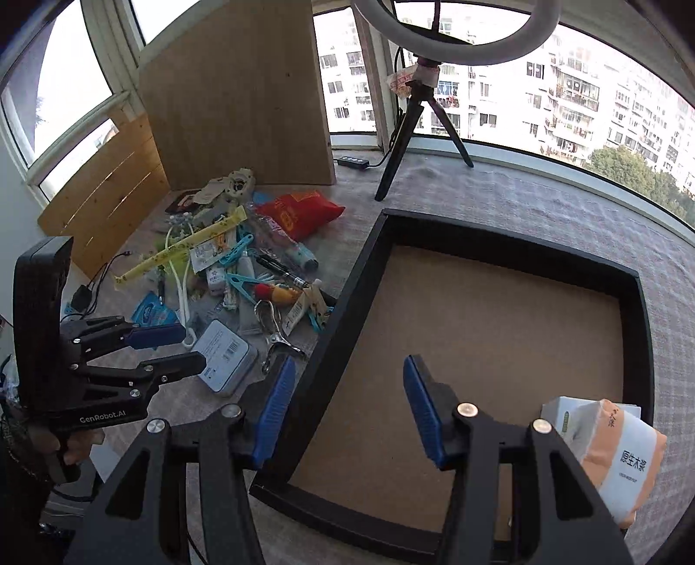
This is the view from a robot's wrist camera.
What's the depth to point (218,275) in centimeters? Answer in JSON.
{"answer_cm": 31.6}
depth of point (301,238)
In centimeters, please. Answer in JSON.
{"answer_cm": 35.2}
Between point (218,95) and point (269,280), what's closest to the camera? Answer in JSON.
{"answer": "point (269,280)"}
Is point (299,200) or is point (185,322) the farther one from the camera? Answer in JSON.
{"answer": "point (299,200)"}
